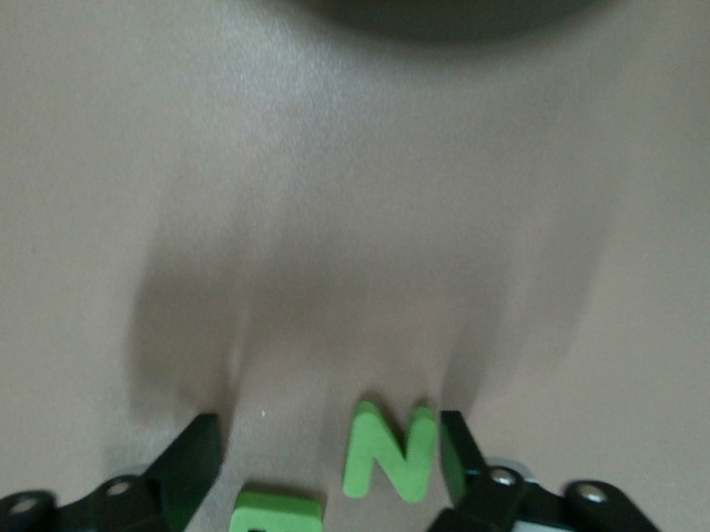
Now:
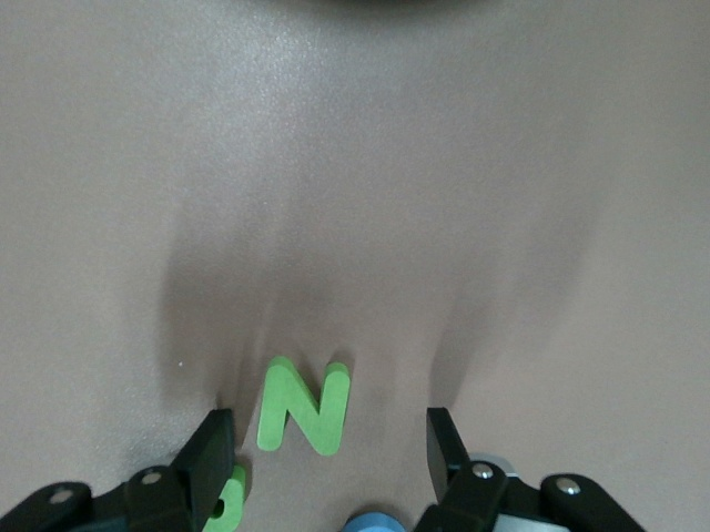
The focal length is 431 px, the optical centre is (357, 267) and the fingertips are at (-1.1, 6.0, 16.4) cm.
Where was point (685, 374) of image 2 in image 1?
out of view
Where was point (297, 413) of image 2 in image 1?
[384, 460]
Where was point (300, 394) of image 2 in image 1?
[388, 442]
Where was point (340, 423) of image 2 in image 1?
[428, 471]
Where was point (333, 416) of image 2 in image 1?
[420, 462]
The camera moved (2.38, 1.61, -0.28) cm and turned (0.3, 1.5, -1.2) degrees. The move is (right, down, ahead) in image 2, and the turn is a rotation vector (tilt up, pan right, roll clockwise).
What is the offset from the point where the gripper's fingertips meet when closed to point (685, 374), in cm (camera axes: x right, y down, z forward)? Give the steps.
Match in image 1: out of view, so can't triangulate
Depth by eye ~ 17.6 cm
Right of the camera ~ 13.6 cm
Down from the camera ~ 4.4 cm
From the fingertips = (right, down, depth) - fingertips = (13.6, 4.4, 17.6) - (-1.1, 6.0, 16.4) = (14.7, -1.6, 1.2) cm
Is that point where the fingertips would close? no
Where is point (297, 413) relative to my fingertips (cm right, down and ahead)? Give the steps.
Match in image 1: (384, 460)
Lens distortion: small
Without the rotation = (384, 460) rotated by (-0.3, -1.5, 1.2) degrees = (369, 463)
Shift in x = 369 - 297 = 72 px
Pixels from centre = 369 - 357 = 12 px
Depth = (focal length * move right - pixels from centre * move ahead) / shift = (431 * 2.38 - 12 * (-0.28)) / 72 = (1025.78 - (-3.36)) / 72 = 1029.14 / 72 = 14.3 cm
Right of the camera = (x - centre x) * depth / focal length = (297 - 357) * 14.3 / 431 = -2.0 cm
Down from the camera = (y - centre y) * depth / focal length = (413 - 267) * 14.3 / 431 = 4.8 cm
From the fingertips = (right, down, depth) - fingertips = (-2.0, 4.8, 14.3) - (-1.1, 6.0, 16.4) = (-0.9, -1.2, -2.1) cm
Is that point where the fingertips would close? maybe
